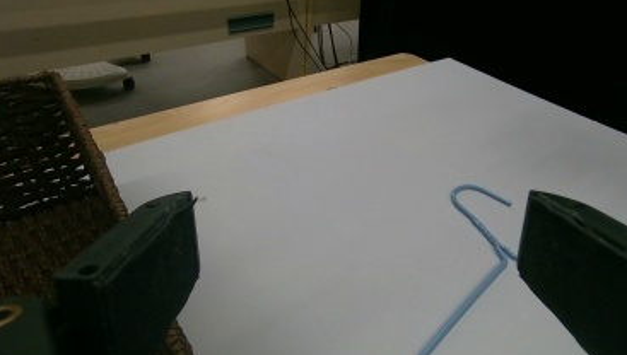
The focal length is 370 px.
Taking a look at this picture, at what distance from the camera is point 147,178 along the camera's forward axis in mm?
380

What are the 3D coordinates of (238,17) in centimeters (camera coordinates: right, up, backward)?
(-29.5, 62.7, -147.3)

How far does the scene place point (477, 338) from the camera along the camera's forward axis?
261 mm

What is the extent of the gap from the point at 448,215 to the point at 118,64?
6.534 ft

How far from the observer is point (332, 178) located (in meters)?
0.397

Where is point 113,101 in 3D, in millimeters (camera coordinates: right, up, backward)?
(-864, 328, -1619)

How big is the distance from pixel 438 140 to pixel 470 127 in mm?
66

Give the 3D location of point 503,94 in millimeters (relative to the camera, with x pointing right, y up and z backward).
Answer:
(301, 131, -583)

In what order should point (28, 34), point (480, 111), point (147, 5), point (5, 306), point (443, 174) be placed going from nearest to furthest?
1. point (5, 306)
2. point (443, 174)
3. point (480, 111)
4. point (28, 34)
5. point (147, 5)

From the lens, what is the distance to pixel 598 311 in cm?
7.0

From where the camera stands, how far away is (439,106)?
54.0 centimetres

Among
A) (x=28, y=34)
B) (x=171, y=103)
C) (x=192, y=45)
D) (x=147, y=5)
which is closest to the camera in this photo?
(x=28, y=34)

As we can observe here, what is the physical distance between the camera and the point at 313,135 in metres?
0.458

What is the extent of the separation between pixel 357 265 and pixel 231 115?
0.302 metres

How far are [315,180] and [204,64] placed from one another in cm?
178.5

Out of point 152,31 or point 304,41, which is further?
point 304,41

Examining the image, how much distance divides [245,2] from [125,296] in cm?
157.3

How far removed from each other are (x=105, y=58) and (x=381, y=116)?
1.174 meters

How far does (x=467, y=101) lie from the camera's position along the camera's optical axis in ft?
1.831

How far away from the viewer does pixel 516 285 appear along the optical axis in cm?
29.8

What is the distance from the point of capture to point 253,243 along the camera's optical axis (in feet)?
1.051

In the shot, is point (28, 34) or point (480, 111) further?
point (28, 34)
